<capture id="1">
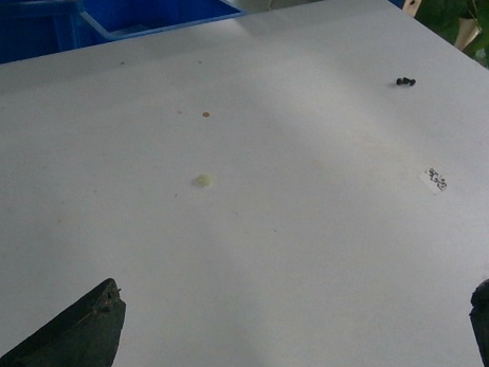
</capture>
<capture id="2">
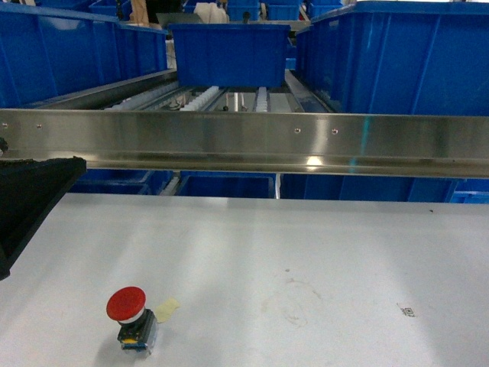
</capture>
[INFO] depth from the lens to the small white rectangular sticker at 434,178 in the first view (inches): 14.3
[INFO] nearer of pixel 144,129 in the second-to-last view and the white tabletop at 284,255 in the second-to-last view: white tabletop at 284,255 in the second-to-last view
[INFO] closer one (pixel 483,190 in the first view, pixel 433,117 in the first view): pixel 483,190 in the first view
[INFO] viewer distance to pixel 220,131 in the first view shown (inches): 14.2
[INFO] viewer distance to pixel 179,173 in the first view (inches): 12.5
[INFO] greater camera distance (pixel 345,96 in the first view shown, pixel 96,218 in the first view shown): pixel 345,96 in the first view shown
